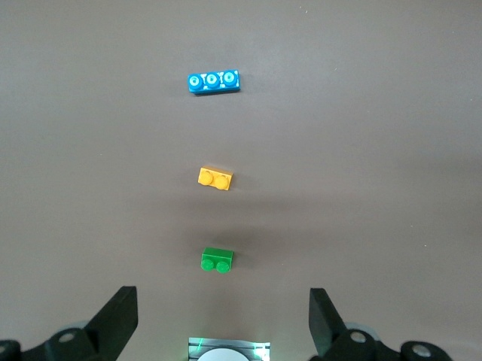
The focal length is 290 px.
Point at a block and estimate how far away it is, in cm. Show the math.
Pixel: (215, 82)
Edge pixels: (187, 84), (238, 79)
Apparent size = √((238 − 187)² + (84 − 79)²) = 51 px
Physical size ≈ 9.4 cm
Distance = focal length × physical size ÷ apparent size = 290 × 9.4 ÷ 51 = 53.5 cm
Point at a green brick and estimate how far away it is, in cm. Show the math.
Pixel: (216, 259)
Edge pixels: (202, 258), (231, 262)
Apparent size = √((231 − 202)² + (262 − 258)²) = 29 px
Physical size ≈ 6.1 cm
Distance = focal length × physical size ÷ apparent size = 290 × 6.1 ÷ 29 = 61.0 cm
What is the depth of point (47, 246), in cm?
66.2
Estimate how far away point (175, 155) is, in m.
0.606
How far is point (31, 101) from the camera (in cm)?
59.7
